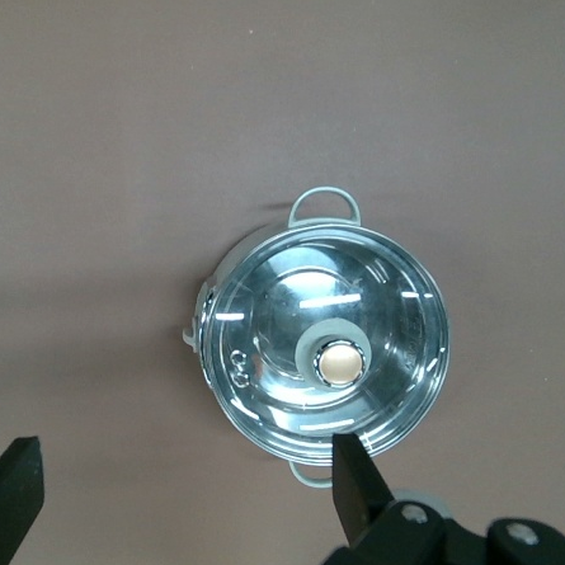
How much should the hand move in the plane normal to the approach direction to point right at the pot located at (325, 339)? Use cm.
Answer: 10.6 centimetres right, 3.7 centimetres down
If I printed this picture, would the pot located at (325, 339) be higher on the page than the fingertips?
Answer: yes
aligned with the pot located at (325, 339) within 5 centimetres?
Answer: no
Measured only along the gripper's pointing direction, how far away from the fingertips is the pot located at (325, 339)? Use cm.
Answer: 26.6 centimetres
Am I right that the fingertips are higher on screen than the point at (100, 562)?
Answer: yes
